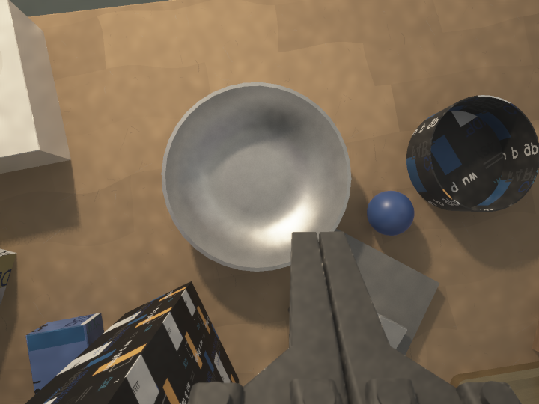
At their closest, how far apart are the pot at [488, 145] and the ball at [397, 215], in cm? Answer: Approx. 2.1 centimeters.
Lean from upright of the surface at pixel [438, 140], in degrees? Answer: Approx. 90°.
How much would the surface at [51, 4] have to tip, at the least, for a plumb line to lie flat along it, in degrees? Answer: Approx. 0°.
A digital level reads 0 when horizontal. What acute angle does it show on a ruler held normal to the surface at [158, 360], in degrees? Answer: Approx. 0°.
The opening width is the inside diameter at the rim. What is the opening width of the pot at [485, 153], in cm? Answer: Approx. 9.8 centimeters.
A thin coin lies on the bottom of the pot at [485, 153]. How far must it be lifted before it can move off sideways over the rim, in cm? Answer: Approx. 4.0 centimeters.
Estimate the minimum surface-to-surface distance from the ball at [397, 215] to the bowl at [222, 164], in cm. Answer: Approx. 2.9 centimeters.
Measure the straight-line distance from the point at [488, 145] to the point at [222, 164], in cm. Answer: Approx. 25.7 centimeters.
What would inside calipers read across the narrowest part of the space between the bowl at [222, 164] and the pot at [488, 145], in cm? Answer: Approx. 6.8 centimeters.
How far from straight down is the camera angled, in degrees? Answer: Approx. 5°.
